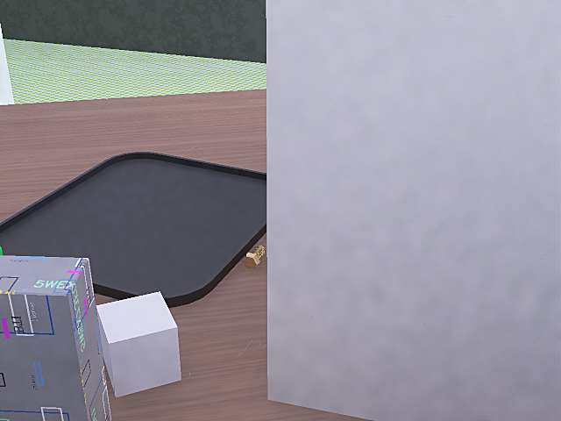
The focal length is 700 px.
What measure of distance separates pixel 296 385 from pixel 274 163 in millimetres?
187

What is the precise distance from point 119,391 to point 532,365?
0.32 meters

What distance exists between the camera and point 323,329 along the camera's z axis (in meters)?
0.51

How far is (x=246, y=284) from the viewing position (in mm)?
707

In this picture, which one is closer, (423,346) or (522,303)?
(522,303)

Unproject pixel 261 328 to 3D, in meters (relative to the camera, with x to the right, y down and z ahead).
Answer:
(-0.017, 0.109, 0.642)

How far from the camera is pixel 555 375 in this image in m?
0.48

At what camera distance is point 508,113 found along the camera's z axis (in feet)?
1.34

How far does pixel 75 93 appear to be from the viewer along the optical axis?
11.121 ft

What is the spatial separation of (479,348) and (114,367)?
277 mm

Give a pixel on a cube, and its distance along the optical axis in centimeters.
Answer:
[138,343], 54.6 centimeters

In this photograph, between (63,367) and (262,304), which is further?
(262,304)

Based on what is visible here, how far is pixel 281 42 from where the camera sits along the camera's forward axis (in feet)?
1.39

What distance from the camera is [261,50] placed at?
385.6 cm

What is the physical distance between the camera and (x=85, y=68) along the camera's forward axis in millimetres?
3767

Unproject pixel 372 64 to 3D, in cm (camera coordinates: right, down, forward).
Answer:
(5.5, -8.7, 41.6)

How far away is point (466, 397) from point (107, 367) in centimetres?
29.1

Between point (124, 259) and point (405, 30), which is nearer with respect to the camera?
point (405, 30)
